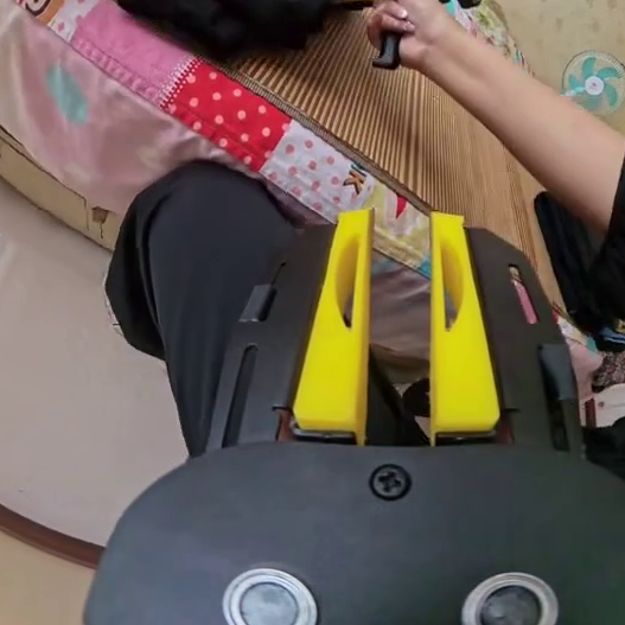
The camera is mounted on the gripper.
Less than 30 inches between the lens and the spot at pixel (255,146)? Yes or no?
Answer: yes
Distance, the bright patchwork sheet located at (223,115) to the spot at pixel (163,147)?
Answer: 3.6 inches
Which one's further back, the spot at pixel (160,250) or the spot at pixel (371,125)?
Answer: the spot at pixel (371,125)
